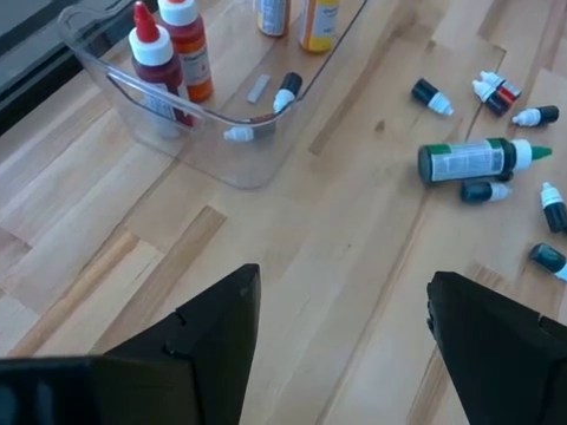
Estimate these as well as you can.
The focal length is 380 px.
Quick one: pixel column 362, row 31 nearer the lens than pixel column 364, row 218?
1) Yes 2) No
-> 2
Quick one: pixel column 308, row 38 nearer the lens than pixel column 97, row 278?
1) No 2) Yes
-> 1
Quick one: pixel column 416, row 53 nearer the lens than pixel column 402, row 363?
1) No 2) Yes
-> 1
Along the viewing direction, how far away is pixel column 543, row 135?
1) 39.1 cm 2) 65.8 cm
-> 1
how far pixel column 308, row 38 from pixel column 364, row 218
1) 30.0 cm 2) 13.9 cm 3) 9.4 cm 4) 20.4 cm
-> 4
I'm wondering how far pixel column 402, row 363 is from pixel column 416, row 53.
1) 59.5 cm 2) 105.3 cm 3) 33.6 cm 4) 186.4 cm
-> 3
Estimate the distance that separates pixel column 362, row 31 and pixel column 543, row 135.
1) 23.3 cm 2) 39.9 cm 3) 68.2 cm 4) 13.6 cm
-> 1
